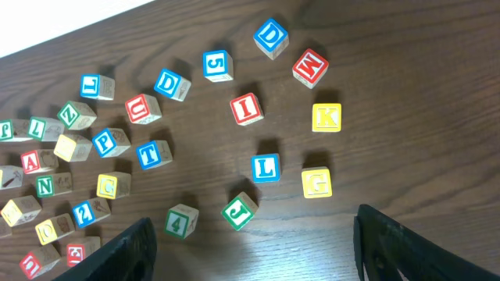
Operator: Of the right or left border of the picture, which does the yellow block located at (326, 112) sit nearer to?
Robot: right
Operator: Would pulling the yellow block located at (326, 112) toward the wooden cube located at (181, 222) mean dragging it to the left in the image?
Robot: yes
